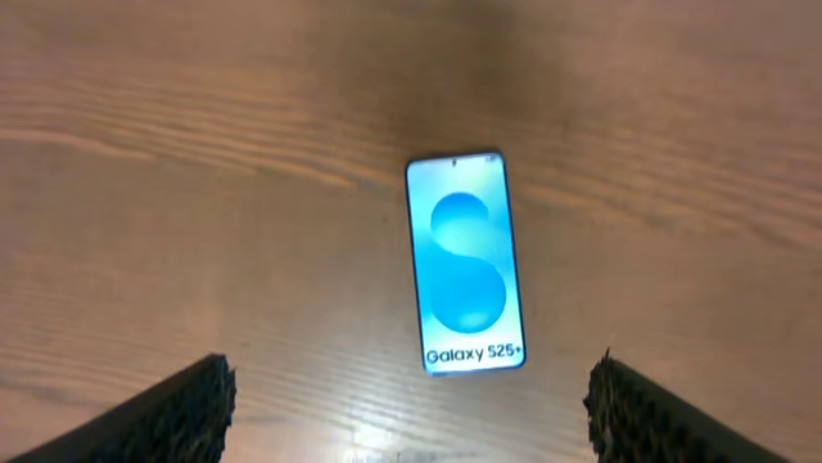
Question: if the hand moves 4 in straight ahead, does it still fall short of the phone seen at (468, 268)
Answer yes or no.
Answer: yes

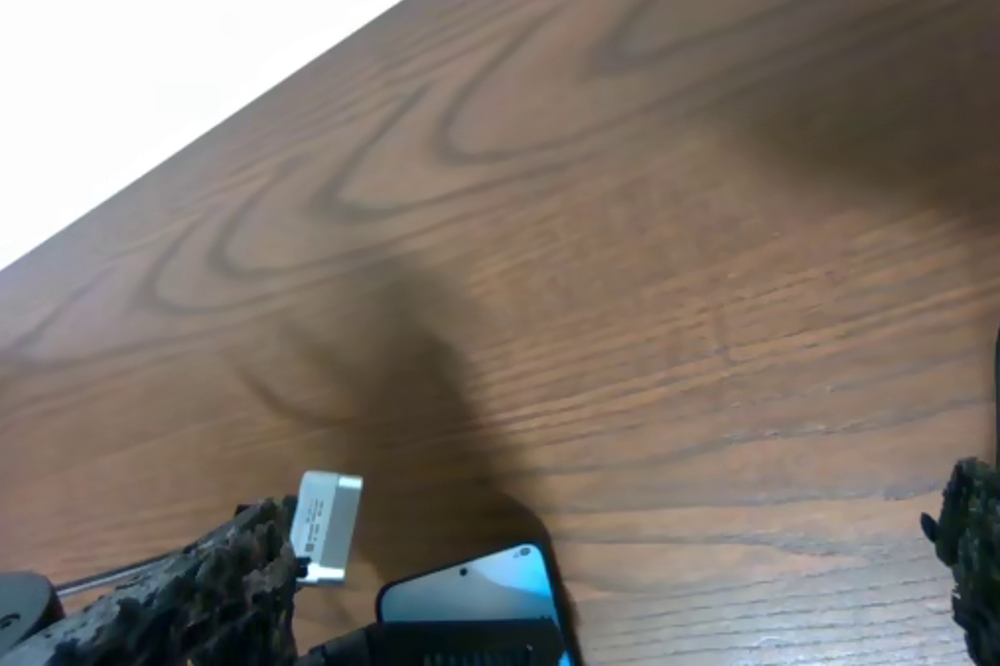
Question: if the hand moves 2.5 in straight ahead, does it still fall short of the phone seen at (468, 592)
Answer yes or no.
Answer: yes

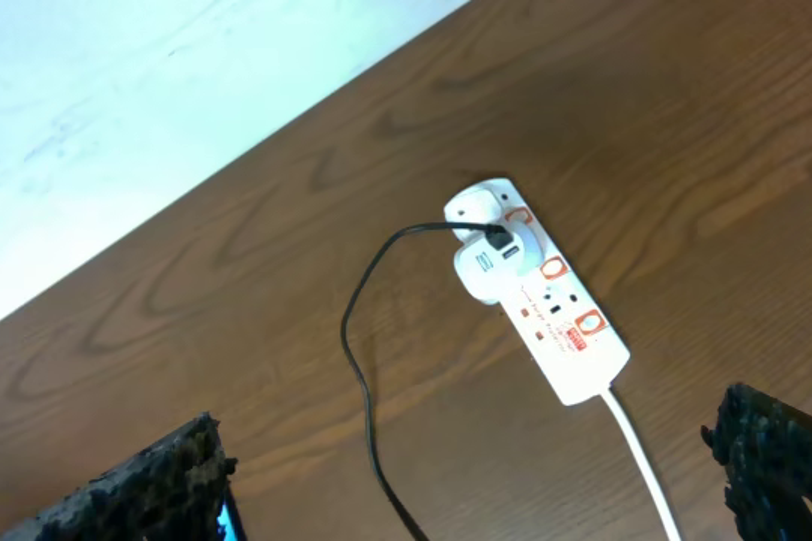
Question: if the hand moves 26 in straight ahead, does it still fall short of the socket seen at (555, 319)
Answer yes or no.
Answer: no

